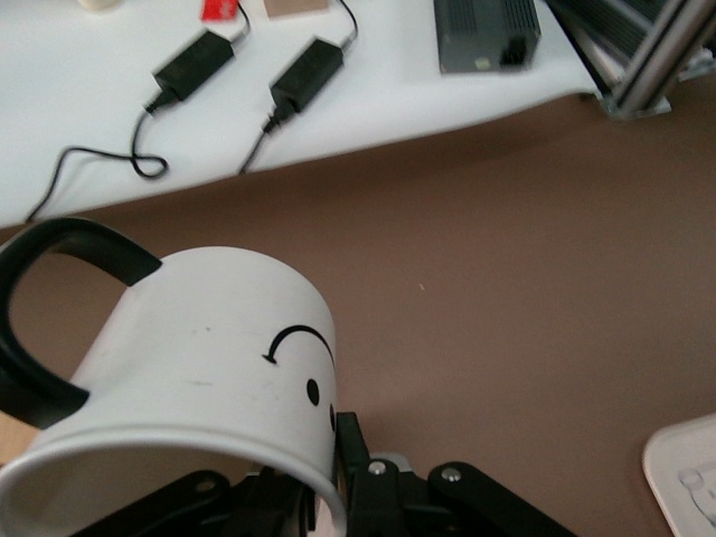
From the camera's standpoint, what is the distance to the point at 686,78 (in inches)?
21.58

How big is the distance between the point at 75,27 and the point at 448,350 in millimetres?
738

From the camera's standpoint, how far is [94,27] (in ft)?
2.18

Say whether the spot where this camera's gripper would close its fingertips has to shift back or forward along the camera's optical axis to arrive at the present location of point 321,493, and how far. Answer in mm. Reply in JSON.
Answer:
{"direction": "back", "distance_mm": 51}

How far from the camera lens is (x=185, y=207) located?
0.51 meters

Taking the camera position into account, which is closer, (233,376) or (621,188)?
(233,376)

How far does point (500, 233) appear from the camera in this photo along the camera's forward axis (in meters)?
0.47

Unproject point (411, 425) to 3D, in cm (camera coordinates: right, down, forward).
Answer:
(4.5, 13.9, 39.4)

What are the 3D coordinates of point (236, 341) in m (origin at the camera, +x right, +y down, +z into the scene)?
(-0.036, 0.020, 0.124)

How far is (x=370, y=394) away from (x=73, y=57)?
2.154 ft

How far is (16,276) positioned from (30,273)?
1.552ft

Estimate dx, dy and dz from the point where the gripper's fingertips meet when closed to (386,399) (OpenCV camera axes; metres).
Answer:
(0.034, 0.056, 0.240)

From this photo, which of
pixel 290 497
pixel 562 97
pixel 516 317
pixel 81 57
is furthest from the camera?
pixel 81 57

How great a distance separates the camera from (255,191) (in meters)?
0.51

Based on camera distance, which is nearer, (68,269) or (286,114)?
(68,269)

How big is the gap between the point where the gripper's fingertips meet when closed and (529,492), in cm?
28.2

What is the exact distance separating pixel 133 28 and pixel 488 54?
1.743 feet

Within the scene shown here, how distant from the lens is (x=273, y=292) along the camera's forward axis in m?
0.15

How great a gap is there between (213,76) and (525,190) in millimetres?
450

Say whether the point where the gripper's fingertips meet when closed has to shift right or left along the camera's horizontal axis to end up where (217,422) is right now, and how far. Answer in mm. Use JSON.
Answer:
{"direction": "left", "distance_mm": 25}

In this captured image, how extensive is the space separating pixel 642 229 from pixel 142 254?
0.50 meters

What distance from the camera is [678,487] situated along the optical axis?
0.36m

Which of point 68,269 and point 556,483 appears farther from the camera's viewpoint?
point 68,269

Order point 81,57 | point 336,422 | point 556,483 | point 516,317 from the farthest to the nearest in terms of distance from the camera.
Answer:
point 81,57 → point 516,317 → point 556,483 → point 336,422

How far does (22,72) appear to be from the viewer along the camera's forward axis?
0.63 m

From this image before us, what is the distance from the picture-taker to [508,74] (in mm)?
580

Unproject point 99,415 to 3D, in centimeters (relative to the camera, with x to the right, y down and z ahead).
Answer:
(-6.3, 3.4, 10.2)
